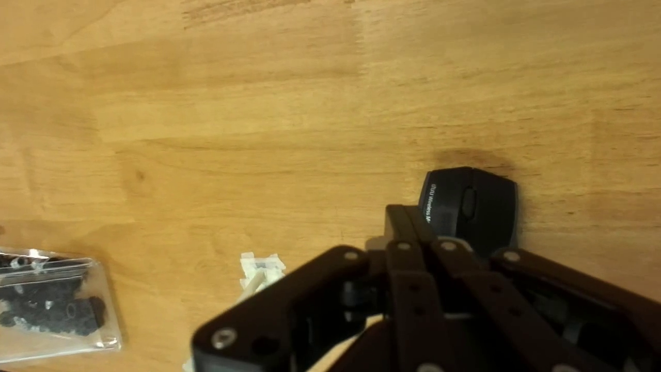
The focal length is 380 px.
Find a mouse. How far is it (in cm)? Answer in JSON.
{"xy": [491, 212], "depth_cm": 22.5}
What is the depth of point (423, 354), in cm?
7.2
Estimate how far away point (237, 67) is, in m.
0.28
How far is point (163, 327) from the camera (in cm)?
39.0
